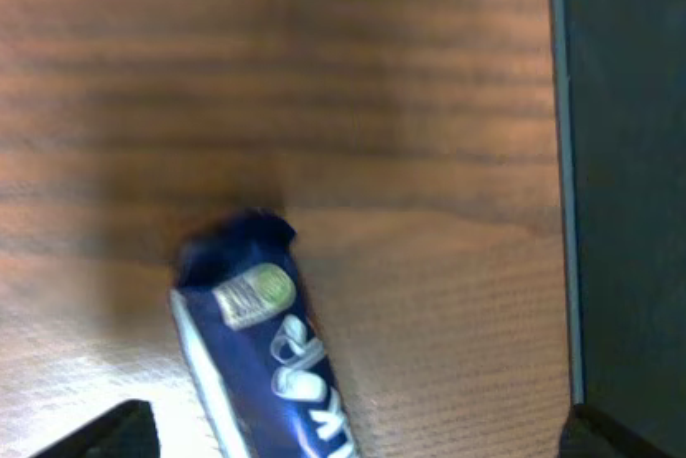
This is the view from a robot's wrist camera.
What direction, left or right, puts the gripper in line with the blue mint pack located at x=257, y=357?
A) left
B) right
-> A
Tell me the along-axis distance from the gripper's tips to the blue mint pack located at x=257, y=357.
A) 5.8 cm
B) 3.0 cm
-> B
